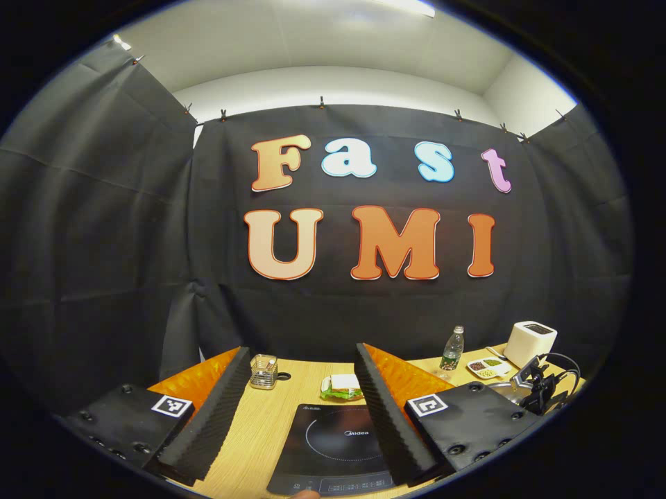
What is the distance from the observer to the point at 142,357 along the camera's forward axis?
41.1 centimetres

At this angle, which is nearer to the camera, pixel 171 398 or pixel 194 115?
pixel 171 398

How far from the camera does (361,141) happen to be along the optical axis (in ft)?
3.22

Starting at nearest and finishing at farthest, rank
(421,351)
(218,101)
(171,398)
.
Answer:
1. (171,398)
2. (421,351)
3. (218,101)

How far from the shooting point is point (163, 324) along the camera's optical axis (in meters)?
0.58

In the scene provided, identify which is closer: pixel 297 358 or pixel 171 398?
pixel 171 398

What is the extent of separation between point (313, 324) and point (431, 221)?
682mm

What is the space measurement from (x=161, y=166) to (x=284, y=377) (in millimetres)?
1067

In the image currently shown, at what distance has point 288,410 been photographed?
38.6cm

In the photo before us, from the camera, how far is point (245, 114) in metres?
1.04

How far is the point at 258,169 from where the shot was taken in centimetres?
96.8

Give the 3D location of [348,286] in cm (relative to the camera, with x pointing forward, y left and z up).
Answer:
(83.6, -6.2, -16.0)

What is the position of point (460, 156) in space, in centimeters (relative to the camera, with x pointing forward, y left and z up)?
(95.3, -70.8, 55.7)

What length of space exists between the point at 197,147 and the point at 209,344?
3.941 ft

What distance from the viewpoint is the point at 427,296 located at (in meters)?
0.81

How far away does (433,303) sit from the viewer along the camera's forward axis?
809 millimetres

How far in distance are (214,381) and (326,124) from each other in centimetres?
125.4

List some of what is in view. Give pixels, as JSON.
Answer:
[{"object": "white ceiling", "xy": [306, 34]}, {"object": "bright strip light", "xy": [411, 5]}, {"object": "pale wall", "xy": [327, 83]}]
